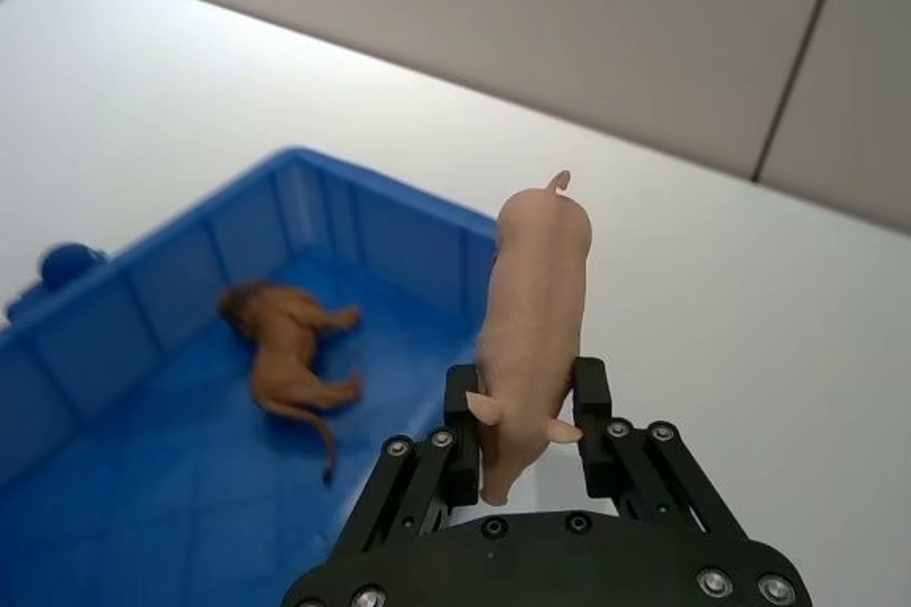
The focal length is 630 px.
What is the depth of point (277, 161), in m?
0.359
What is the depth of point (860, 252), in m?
0.433
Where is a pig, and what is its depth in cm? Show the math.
Location: (529, 340)
Edge pixels: (480, 335), (578, 340)
Apparent span = √((578 - 480)² + (340 - 335)²) = 98 px
Actual span ≈ 2.7 cm
Distance from the camera = focal length · actual span / apparent span = 630 · 2.7 / 98 = 17.4 cm
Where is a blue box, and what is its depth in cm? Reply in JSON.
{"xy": [150, 486], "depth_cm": 28.0}
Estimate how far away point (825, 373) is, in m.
0.352
